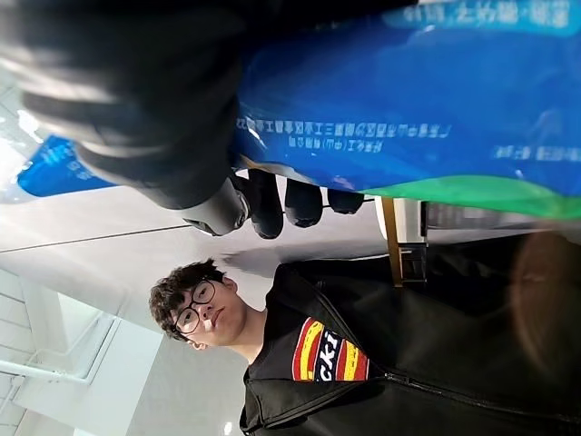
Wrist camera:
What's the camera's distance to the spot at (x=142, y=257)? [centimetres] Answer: 77.4 centimetres
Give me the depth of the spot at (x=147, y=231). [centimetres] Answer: 66.9 centimetres
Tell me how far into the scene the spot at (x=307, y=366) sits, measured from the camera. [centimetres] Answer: 46.4 centimetres
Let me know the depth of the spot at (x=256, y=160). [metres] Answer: 0.094 metres
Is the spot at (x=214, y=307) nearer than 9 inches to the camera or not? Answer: no
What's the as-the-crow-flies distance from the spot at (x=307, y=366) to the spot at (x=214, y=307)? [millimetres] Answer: 223 millimetres
